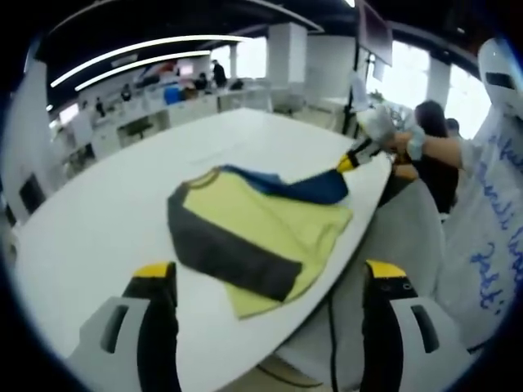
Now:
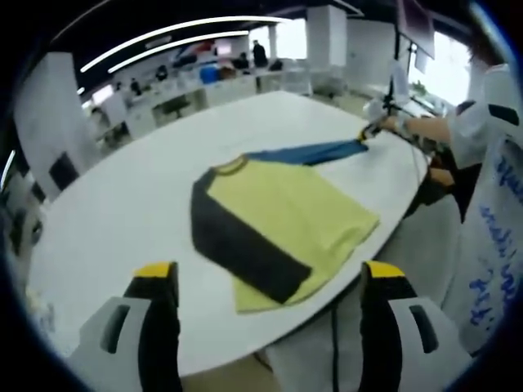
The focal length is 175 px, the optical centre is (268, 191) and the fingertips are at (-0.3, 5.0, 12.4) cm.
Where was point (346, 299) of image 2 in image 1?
[339, 291]
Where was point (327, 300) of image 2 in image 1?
[323, 294]
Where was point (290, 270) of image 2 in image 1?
[282, 268]
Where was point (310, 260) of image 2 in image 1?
[299, 256]
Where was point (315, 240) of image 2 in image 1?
[297, 237]
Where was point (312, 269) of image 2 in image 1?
[302, 263]
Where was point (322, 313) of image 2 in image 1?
[321, 305]
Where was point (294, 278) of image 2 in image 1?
[287, 275]
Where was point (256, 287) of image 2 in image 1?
[251, 289]
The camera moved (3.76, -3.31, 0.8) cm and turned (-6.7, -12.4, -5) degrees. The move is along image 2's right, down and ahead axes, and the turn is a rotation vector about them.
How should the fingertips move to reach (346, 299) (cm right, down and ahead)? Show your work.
In image 1: (339, 291)
Lens distortion: too large to triangulate
Depth ≈ 25.0 cm
Right of the camera ≈ 14.4 cm
Down from the camera ≈ 19.7 cm
Offset = (right, down, depth) − fingertips = (14.4, 19.7, 25.0) − (-0.3, 5.0, 12.4) = (14.7, 14.7, 12.6) cm
Between the fingers? no
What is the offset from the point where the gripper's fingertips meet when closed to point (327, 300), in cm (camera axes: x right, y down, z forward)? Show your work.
In image 1: (323, 294)
Lens distortion: too large to triangulate
Depth ≈ 24.9 cm
Right of the camera ≈ 10.4 cm
Down from the camera ≈ 19.2 cm
Offset = (right, down, depth) − fingertips = (10.4, 19.2, 24.9) − (-0.3, 5.0, 12.4) = (10.7, 14.2, 12.5) cm
Between the fingers? no
